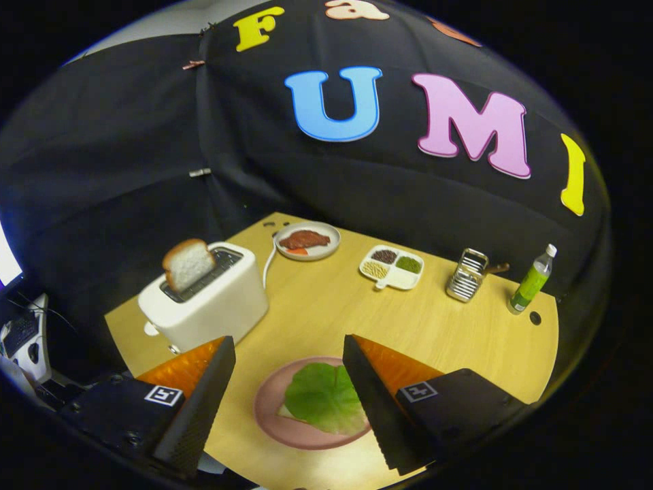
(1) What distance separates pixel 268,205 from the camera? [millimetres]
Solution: 934 millimetres
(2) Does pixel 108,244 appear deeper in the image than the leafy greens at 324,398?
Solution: yes
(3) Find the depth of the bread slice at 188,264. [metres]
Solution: 0.288 metres
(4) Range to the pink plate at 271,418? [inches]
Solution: 8.6 inches
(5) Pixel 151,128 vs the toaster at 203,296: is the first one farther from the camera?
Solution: yes
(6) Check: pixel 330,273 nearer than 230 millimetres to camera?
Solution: no
